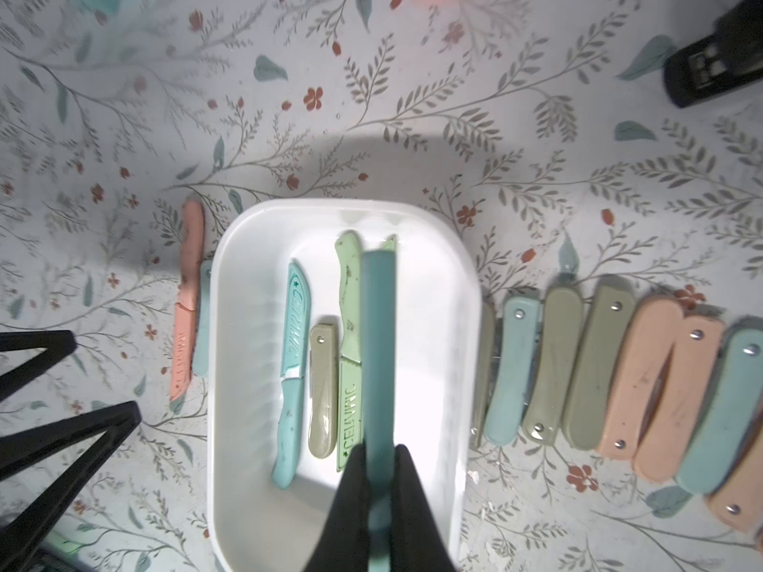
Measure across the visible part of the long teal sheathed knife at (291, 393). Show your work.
True span ≈ 16.6 cm
Opposite edges: (284, 488), (301, 271)
Span in the image = √((301 − 284)² + (488 − 271)²) = 218 px
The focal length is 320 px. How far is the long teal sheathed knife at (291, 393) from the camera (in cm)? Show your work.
Distance = focal length × true span ÷ span in the image = 320 × 16.6 ÷ 218 = 24.4 cm
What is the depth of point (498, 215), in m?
0.218
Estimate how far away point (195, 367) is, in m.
0.296
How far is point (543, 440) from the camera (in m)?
0.210
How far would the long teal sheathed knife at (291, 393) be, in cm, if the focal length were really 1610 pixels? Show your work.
Distance = focal length × true span ÷ span in the image = 1610 × 16.6 ÷ 218 = 122.6 cm
